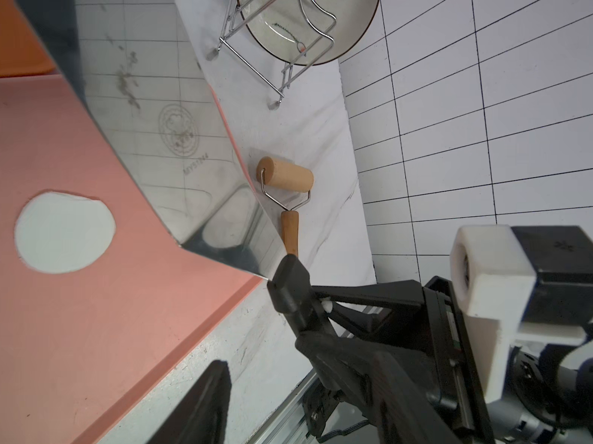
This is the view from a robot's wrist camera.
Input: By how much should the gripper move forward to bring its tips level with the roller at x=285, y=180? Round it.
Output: 31 cm
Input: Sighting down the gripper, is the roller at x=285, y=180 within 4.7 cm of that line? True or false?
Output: true
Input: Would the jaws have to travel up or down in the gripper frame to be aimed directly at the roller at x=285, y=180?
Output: down
